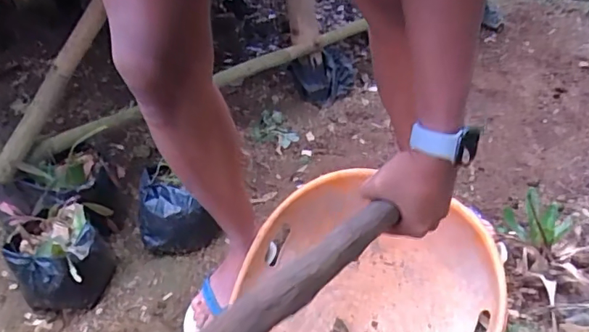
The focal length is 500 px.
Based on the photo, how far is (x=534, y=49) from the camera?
1652 millimetres

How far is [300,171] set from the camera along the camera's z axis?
1206 mm

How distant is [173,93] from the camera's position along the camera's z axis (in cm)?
59.9

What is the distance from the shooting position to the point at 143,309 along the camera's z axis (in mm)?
899

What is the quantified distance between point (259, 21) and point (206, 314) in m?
1.29

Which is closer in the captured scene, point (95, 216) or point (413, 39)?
point (413, 39)

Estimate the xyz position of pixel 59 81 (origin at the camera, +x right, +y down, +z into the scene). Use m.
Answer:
(-0.448, -0.160, 0.989)

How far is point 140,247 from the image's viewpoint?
1024 millimetres

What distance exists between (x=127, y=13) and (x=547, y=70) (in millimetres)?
1385

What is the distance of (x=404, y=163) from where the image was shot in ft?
1.70

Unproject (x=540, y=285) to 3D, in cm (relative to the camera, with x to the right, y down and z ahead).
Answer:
(41.0, 19.8, 81.9)

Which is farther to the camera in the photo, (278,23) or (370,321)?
(278,23)

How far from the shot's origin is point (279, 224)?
2.959 feet

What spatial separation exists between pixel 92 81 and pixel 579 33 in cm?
157.4

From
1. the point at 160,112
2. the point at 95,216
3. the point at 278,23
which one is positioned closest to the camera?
the point at 160,112

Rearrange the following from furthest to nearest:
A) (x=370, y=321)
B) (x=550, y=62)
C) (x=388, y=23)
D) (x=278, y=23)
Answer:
(x=278, y=23) → (x=550, y=62) → (x=370, y=321) → (x=388, y=23)

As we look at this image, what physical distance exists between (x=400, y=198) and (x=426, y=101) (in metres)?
0.10

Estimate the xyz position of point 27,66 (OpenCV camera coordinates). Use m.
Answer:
(-0.826, -0.307, 1.610)

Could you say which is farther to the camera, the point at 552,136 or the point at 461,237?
the point at 552,136

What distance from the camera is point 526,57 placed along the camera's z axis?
1638 millimetres

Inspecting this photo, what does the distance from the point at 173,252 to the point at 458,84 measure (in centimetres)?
68.4

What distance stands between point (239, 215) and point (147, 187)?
24.6 centimetres

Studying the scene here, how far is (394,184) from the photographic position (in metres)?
0.52
